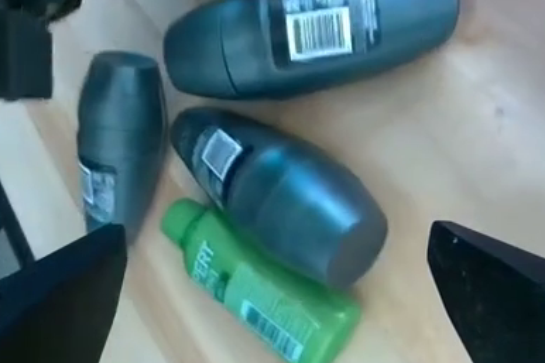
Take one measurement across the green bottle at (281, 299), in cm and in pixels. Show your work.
Physical span ≈ 10.0 cm
Edges: (167, 209), (343, 349)
Span in pixels = √((343 - 167)² + (349 - 209)²) = 225 px
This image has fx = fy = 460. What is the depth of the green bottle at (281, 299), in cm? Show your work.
Distance = focal length × physical span / span in pixels = 460 × 10.0 / 225 = 20.4 cm
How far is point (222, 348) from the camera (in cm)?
23.1
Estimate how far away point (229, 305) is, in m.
0.20
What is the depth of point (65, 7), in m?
0.18
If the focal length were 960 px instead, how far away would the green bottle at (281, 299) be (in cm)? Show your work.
Distance = focal length × physical span / span in pixels = 960 × 10.0 / 225 = 42.7 cm
